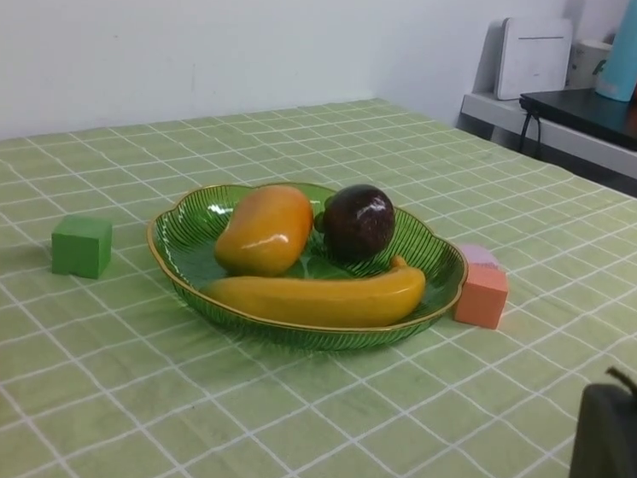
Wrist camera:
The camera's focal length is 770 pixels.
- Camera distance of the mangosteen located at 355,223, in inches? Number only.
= 24.7
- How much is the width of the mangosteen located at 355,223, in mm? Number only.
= 63
